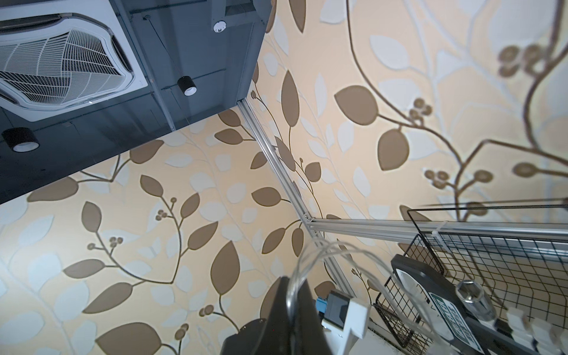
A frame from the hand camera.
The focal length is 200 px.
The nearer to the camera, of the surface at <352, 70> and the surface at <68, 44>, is the surface at <352, 70>.
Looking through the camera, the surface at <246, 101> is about 77.0cm away.
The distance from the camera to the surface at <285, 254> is 74.9cm.
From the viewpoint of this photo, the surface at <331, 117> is 44.1cm away.
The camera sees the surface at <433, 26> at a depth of 24.0cm.
